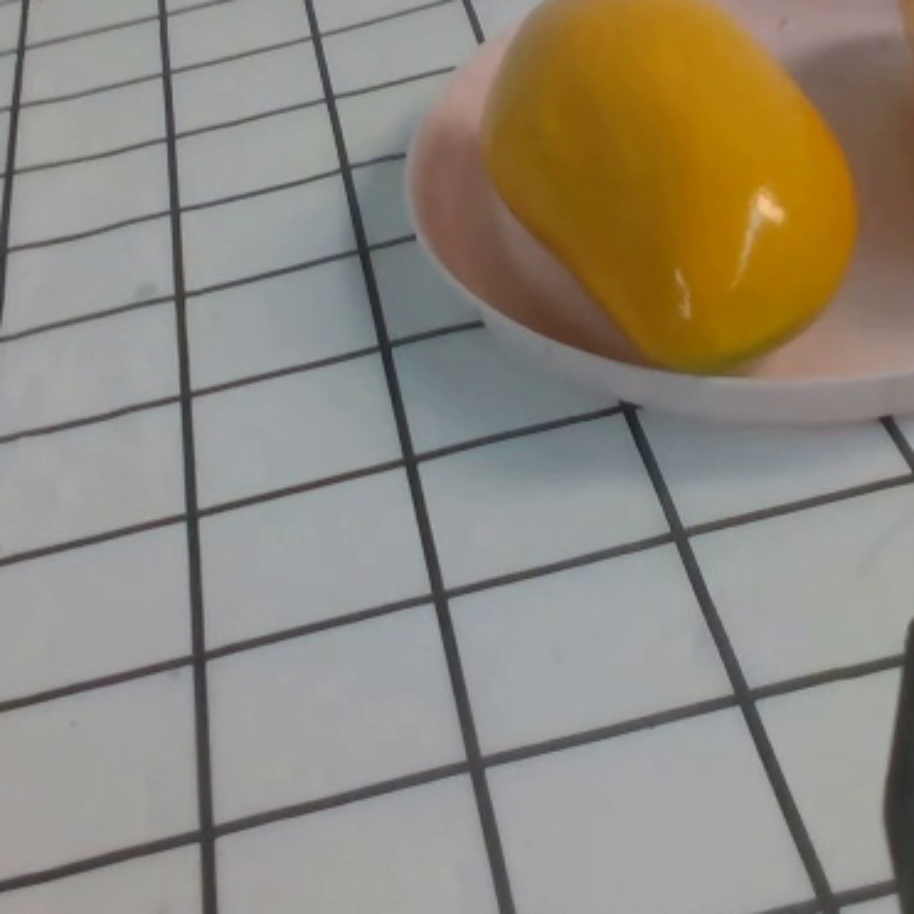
### Poking the yellow fruit at pixel [656, 146] so it moves toward the image's vertical centre line: right or left side?
right

### If x were measured leftward from the right edge, which of the yellow fruit at pixel [656, 146] and the image centre would have the higher x, the object or the centre?
the centre

